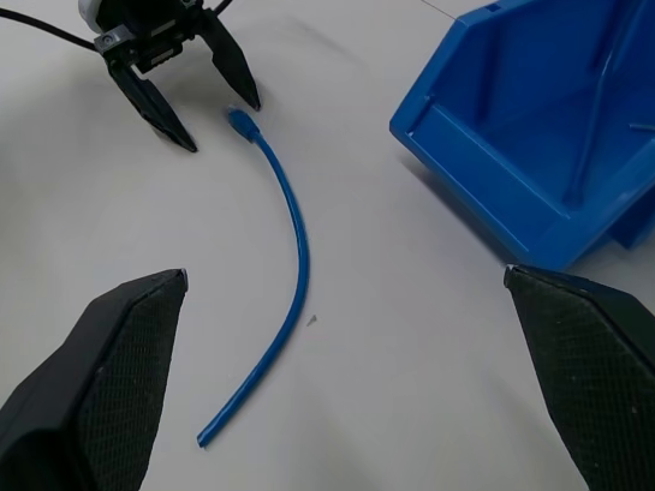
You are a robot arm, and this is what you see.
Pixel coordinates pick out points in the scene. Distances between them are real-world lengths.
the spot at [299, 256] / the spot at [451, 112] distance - 0.107 meters
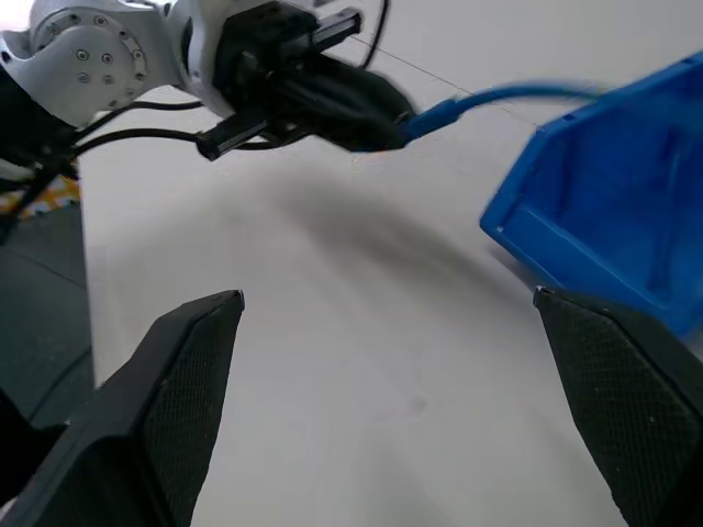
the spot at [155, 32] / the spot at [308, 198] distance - 0.157 meters
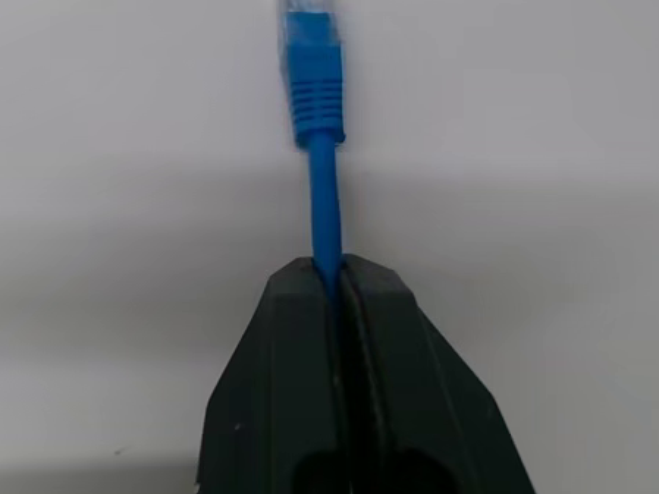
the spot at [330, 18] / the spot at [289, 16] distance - 0.013 meters
